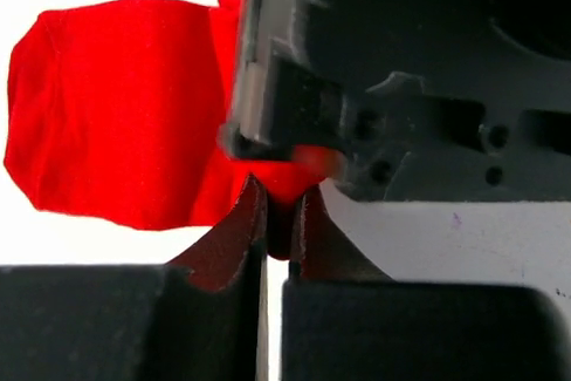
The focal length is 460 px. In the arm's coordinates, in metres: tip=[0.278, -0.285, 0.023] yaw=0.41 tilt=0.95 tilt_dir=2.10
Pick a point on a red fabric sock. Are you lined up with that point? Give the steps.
Red fabric sock: at (121, 83)
Spot straight below the gripper: (298, 183)
Gap right in the picture ~ -0.067 m
Gap up in the picture ~ 0.036 m
Picture right, in the arm's axes = (cos(yaw), sin(yaw)) = (cos(0.41), sin(0.41)) = (0.917, 0.399)
Picture up, in the arm's axes = (-sin(yaw), cos(yaw)) = (-0.399, 0.917)
Move = gap right * picture right + gap up * picture up = -0.067 * (0.917, 0.399) + 0.036 * (-0.399, 0.917) = (-0.076, 0.006) m
Goal = tip + move = (0.278, -0.285) + (-0.076, 0.006) = (0.202, -0.279) m
Distance to move = sqrt((-0.076)**2 + 0.006**2) = 0.076 m
Lined up (within 0.02 m)? 0.076 >= 0.02, so no
